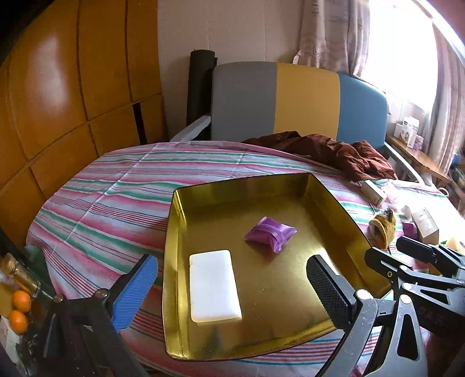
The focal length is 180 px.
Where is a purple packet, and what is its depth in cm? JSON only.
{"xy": [273, 233], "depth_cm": 25.3}
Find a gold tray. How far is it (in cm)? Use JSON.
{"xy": [284, 314], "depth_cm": 18.8}
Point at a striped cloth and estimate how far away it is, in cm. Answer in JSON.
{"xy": [109, 216], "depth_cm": 33.2}
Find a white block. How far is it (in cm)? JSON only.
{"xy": [214, 291], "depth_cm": 19.7}
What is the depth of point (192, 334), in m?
0.171
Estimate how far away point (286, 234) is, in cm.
26.0
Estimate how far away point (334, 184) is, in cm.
40.3
